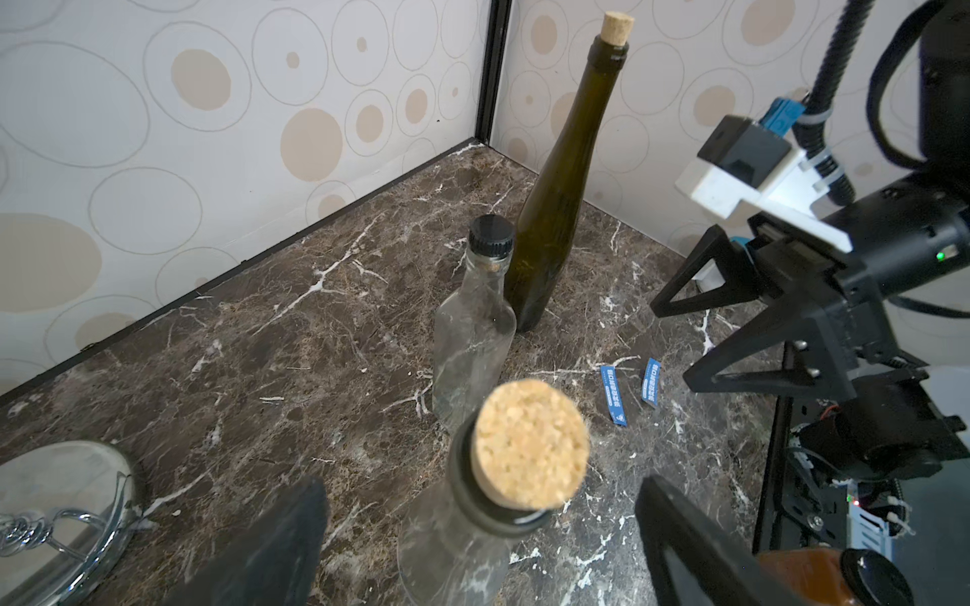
Q: For a 1 centimetre opening, is the black cap at <490, 232> narrow enough?
(A) No
(B) Yes
A: A
Q: Would you mind estimating how wide the cork at <530, 438> is?
A: 2.2 centimetres
Q: At what distance from the camera does the dark green corked wine bottle appear?
(A) 13.1 centimetres
(B) 35.0 centimetres
(C) 8.0 centimetres
(D) 21.4 centimetres
A: B
Q: Compute the norm of the vector from the dark green corked wine bottle at <550, 211> to the black cap at <490, 232>.
(A) 16.9 centimetres
(B) 11.7 centimetres
A: A
